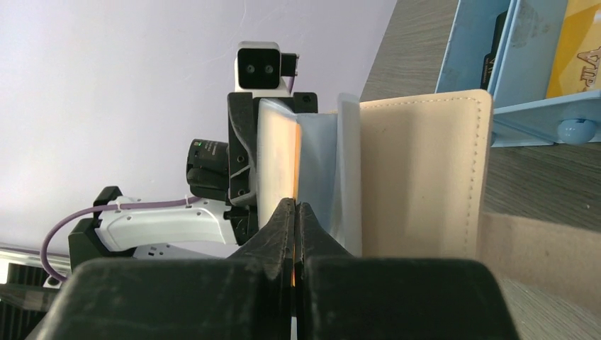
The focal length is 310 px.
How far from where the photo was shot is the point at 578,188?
22.4cm

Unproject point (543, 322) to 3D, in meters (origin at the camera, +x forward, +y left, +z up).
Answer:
(0.221, -0.176, -0.111)

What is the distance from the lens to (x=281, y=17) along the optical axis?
0.679 m

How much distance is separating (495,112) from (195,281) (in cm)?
24.4

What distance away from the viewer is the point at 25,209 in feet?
2.416

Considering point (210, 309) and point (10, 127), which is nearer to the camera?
point (210, 309)

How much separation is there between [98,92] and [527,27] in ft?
2.530

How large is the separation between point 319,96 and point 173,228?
47.9 cm

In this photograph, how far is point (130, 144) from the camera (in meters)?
0.721

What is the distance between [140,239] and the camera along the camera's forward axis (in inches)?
16.04

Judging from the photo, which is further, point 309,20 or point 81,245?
point 309,20

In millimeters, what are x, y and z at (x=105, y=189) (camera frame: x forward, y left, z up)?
(440, 284, -27)

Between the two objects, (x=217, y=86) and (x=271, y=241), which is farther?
(x=217, y=86)

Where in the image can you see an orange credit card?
[296,156]

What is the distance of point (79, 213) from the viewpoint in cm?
43.0

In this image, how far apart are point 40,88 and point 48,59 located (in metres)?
0.069

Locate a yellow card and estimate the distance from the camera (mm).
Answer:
(577, 42), 223 mm

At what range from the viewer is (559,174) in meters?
0.238

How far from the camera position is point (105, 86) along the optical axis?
0.675m
